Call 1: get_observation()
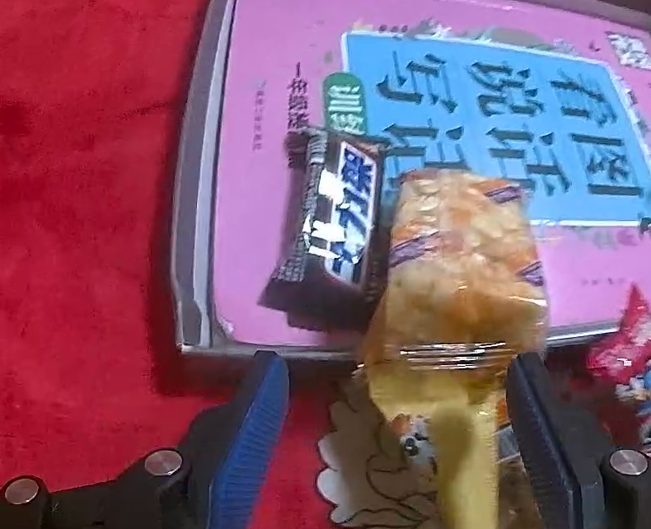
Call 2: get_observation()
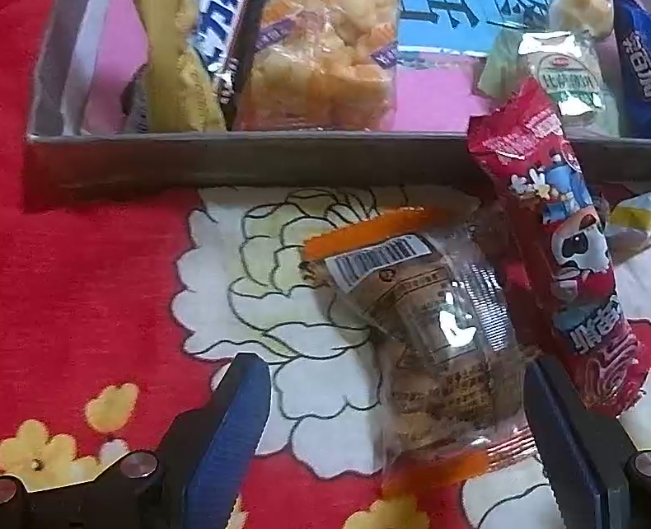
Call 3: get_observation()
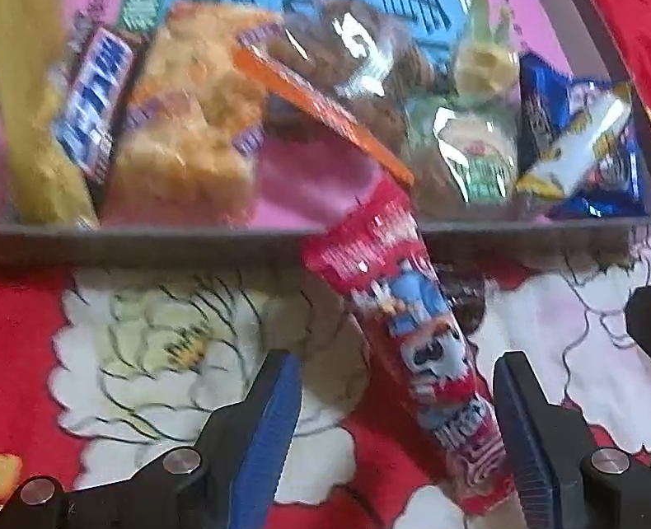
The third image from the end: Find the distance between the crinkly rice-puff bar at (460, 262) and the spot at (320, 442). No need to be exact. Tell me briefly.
Roughly 3in in a straight line.
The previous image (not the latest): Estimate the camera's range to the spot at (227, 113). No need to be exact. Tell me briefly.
Roughly 6in from the viewpoint.
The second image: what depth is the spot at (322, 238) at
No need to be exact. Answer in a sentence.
The camera is 6in from the spot at (322, 238).
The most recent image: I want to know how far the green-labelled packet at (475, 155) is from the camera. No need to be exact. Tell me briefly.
Maybe 7in.
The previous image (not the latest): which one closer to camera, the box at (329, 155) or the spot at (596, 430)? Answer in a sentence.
The spot at (596, 430) is nearer the lens.
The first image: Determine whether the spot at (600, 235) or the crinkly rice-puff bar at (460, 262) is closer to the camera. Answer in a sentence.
I'd say the crinkly rice-puff bar at (460, 262).
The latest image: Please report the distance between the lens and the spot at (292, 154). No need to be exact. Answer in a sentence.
It's roughly 7in from the lens.
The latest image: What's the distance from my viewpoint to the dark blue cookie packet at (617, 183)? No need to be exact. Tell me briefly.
8in, roughly.
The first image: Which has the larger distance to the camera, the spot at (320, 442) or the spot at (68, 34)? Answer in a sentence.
The spot at (68, 34) is further.
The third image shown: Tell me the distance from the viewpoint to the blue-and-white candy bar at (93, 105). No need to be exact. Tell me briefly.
Roughly 6in from the viewpoint.
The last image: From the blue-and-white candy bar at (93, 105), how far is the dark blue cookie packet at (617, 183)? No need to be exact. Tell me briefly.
Just about 8in.
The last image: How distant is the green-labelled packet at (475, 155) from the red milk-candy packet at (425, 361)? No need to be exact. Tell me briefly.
approx 3in
